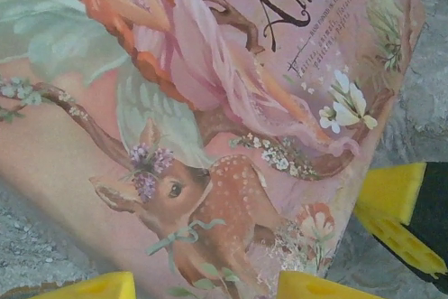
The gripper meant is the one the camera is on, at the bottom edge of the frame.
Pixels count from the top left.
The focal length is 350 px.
To be in line with the pink floral box seen at (185,98), the fingertips should slide 0.6 cm to the left.
